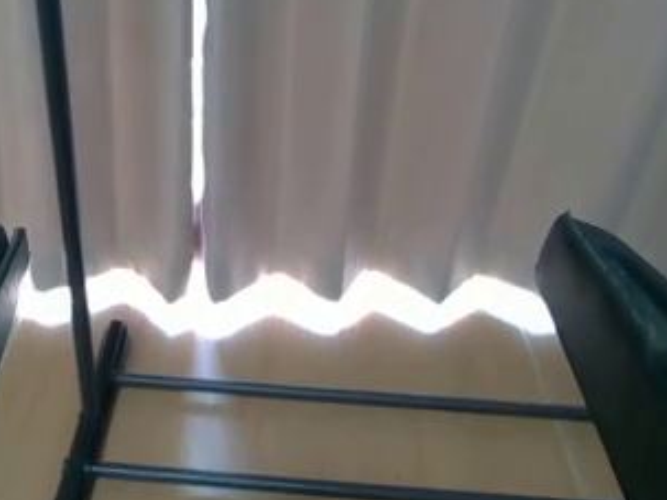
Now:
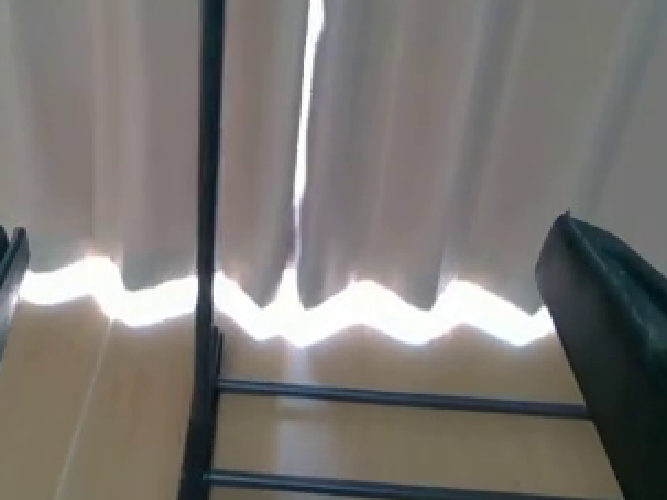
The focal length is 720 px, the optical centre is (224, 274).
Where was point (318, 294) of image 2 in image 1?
[227, 287]
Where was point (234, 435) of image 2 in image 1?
[129, 428]
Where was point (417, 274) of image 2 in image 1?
[324, 266]
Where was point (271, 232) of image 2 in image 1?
[173, 227]
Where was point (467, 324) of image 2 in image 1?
[378, 314]
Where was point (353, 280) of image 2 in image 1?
[263, 273]
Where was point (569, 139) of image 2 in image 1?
[460, 132]
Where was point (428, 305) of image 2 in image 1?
[336, 296]
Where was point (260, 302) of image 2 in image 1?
[169, 297]
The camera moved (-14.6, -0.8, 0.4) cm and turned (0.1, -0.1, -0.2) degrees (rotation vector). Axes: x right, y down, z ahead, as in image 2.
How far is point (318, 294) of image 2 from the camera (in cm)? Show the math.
Match in image 1: (227, 287)
Lens distortion: small
With the camera's turn undone = (227, 287) rotated by (-0.1, 0.1, 0.2) degrees = (228, 288)
Disparity in x = 228 − 318 = -90 px
Pixels from centre = 228 − 224 = 4 px
Depth = (focal length × move right − pixels from centre × move ahead) / disparity = (720 × (-14.6) − 4 × 0.4) / (-90) = (-10512 − 1.6) / (-90) = -10513.6 / (-90) = 116.8 cm
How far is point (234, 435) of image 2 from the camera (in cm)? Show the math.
Match in image 1: (129, 428)
Lens distortion: small
With the camera's turn undone = (129, 428) rotated by (-0.1, 0.1, 0.2) degrees = (130, 429)
Disparity in x = 130 − 234 = -104 px
Pixels from centre = 130 − 224 = -94 px
Depth = (focal length × move right − pixels from centre × move ahead) / disparity = (720 × (-14.6) − (-94) × 0.4) / (-104) = (-10512 − (-37.6)) / (-104) = -10474.4 / (-104) = 100.7 cm
